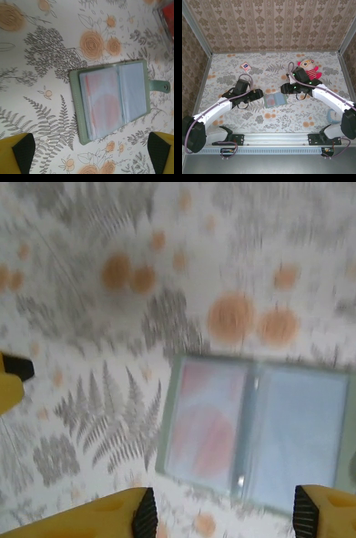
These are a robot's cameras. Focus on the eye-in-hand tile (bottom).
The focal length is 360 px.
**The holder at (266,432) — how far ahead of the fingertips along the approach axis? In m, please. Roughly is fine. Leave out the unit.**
0.14

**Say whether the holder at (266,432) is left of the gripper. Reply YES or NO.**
NO

